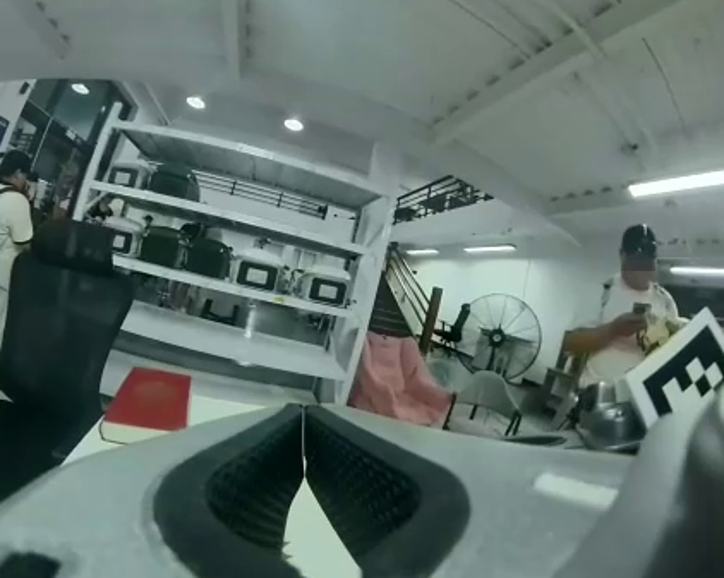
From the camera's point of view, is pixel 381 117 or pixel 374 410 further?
pixel 381 117

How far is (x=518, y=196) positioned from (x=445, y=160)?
1222mm

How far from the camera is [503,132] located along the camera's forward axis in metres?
2.206

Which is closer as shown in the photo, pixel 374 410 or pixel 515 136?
pixel 374 410

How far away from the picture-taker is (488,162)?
2.750m

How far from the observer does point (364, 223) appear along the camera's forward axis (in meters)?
2.177

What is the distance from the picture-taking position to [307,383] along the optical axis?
2239mm

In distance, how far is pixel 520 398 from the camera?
3.818 metres

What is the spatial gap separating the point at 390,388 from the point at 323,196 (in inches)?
60.86

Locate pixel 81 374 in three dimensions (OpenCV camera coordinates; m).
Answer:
(-0.871, 0.298, 0.504)

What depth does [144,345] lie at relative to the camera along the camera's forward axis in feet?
5.548

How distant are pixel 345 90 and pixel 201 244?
6.230 ft

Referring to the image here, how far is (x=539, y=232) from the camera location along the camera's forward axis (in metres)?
4.271

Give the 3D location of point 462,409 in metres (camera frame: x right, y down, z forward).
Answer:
(1.248, 1.436, 3.003)

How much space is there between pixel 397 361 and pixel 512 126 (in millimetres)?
2390

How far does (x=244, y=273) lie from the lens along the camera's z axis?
4.539 feet

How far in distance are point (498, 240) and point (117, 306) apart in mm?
5826

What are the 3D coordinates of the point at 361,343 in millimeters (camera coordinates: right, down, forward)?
(0, 361, 1699)

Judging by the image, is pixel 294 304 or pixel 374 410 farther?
pixel 374 410

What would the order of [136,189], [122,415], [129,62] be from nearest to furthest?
[122,415], [136,189], [129,62]

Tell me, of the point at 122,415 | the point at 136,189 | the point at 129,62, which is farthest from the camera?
the point at 129,62

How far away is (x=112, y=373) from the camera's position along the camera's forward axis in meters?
1.295

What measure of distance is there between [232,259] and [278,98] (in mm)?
1593
